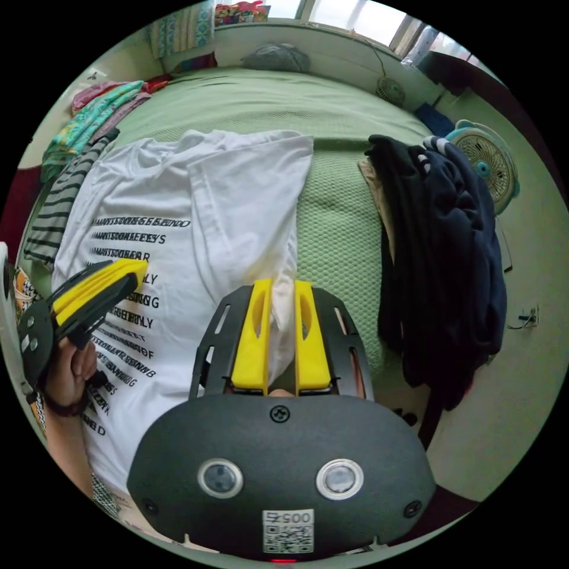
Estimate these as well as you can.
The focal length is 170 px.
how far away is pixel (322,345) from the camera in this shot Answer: approximately 7.4 centimeters
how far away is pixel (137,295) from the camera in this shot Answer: approximately 16.1 centimeters
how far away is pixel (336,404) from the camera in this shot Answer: approximately 4.6 centimeters
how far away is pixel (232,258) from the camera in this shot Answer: approximately 17.3 centimeters
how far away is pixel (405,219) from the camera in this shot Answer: approximately 14.8 centimeters
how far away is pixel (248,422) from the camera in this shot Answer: approximately 4.2 centimeters
